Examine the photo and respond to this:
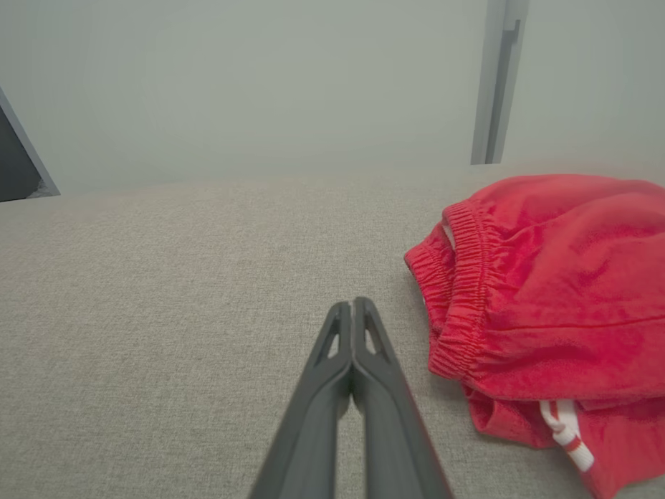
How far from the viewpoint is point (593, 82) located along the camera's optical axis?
0.652 metres

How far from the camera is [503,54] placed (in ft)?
2.121

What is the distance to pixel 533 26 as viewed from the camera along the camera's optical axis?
618 millimetres

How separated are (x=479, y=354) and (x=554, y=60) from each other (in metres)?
0.711

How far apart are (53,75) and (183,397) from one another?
799 millimetres

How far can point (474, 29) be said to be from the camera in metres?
0.628

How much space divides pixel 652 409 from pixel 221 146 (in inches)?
30.74

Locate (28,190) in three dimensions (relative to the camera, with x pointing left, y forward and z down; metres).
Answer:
(1.303, 1.552, -0.253)

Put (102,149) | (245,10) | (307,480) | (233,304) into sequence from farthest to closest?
(102,149), (245,10), (233,304), (307,480)

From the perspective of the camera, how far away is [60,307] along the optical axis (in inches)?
10.60

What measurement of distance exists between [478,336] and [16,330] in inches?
12.30

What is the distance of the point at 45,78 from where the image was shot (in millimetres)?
708

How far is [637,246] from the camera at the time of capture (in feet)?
0.549

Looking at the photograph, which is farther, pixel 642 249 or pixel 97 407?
pixel 97 407

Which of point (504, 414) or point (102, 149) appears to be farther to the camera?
point (102, 149)

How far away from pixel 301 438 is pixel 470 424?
0.459 ft

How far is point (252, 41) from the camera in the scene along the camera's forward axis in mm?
658

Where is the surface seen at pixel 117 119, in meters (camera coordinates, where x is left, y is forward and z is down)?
(0.437, 0.749, -0.263)

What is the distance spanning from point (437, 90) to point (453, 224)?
57.1 cm

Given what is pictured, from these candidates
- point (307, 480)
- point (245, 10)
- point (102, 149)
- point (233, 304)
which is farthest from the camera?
point (102, 149)

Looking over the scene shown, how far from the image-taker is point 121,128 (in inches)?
29.93

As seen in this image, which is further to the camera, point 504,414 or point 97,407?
point 97,407

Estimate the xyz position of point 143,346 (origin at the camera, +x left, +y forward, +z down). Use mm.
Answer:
(122, 227, 63)
